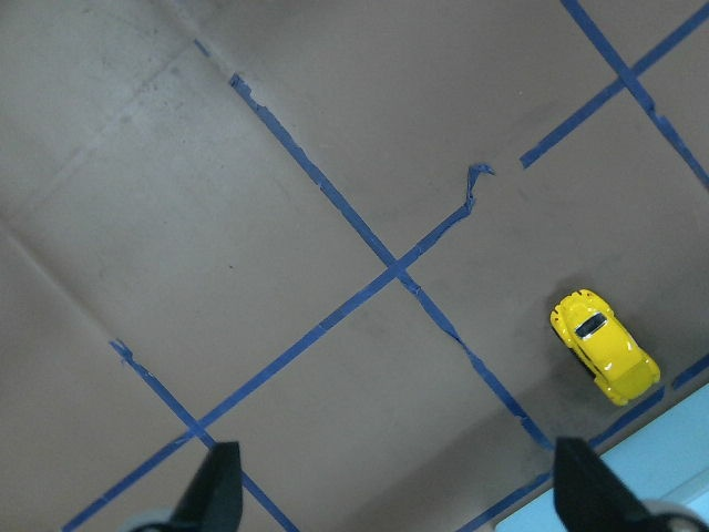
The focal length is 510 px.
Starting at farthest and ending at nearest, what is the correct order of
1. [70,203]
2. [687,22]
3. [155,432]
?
[155,432] > [70,203] > [687,22]

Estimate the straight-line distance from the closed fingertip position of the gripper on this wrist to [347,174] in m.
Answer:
0.303

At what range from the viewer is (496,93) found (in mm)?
413

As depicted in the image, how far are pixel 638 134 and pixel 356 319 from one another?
27.8cm

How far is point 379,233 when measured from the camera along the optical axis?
43.8cm

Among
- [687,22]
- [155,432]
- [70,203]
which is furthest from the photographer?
[155,432]

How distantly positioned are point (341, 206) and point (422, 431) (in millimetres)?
217

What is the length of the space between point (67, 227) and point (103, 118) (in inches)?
4.04

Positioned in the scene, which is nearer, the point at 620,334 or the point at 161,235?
the point at 620,334

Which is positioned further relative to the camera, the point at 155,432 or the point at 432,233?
the point at 155,432

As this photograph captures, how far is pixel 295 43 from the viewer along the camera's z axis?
414 millimetres

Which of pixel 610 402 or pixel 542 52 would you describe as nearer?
pixel 542 52

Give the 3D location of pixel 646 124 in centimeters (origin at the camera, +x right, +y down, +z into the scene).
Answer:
(22.9, -11.1, 41.1)

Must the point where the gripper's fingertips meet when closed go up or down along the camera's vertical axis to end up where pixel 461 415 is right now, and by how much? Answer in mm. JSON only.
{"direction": "down", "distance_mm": 78}

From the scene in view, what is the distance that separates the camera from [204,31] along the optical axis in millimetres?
417

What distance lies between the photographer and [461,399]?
1.513 ft

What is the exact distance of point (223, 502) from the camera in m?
0.127

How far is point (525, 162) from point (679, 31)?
152 millimetres

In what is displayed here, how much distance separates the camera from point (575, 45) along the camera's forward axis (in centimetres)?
40.3

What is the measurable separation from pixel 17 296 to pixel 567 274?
493 millimetres

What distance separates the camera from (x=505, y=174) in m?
0.424

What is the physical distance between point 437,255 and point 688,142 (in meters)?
0.221

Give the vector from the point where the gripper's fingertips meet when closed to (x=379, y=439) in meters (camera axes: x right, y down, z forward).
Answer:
(0.006, 0.103, 0.312)

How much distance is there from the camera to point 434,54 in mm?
410

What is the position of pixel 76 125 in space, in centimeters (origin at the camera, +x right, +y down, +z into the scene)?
(-24.2, -11.7, 43.6)

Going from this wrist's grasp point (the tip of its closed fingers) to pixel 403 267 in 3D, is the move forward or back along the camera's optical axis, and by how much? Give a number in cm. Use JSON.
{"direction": "forward", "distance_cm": 28.3}

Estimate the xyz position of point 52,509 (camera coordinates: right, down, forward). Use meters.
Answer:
(-0.306, 0.245, 0.504)
